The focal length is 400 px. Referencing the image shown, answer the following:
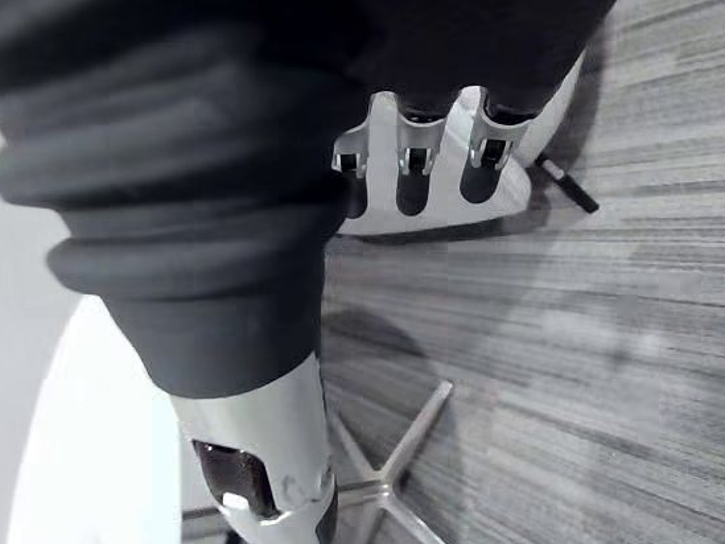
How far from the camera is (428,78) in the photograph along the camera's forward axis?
7.8cm

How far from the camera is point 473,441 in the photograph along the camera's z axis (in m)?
0.687

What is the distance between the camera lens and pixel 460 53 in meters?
0.073

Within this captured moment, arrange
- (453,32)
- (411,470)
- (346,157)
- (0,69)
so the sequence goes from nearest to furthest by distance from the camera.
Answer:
(0,69), (453,32), (346,157), (411,470)

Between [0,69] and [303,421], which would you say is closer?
[0,69]

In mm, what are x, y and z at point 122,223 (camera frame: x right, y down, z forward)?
(-33, -7, 54)

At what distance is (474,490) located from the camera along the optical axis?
0.662 metres

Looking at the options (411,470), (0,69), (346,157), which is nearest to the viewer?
(0,69)

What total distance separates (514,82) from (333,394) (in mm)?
950

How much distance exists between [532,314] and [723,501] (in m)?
0.322

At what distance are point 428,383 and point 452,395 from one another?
59mm

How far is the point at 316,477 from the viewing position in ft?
0.278

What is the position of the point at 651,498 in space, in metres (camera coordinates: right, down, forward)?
(0.371, 0.291, 0.503)

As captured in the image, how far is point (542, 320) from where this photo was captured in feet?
2.155

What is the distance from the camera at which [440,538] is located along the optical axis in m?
0.681

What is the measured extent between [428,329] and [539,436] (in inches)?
10.98

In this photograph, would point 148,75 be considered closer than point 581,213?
Yes

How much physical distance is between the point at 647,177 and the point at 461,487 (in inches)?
22.62

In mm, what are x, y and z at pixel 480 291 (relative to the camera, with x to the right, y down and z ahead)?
(221, 36, 752)

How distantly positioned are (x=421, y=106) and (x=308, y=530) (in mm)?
118

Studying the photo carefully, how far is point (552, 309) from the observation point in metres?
0.650

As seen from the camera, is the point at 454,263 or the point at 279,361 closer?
the point at 279,361

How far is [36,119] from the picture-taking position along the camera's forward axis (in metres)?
0.046
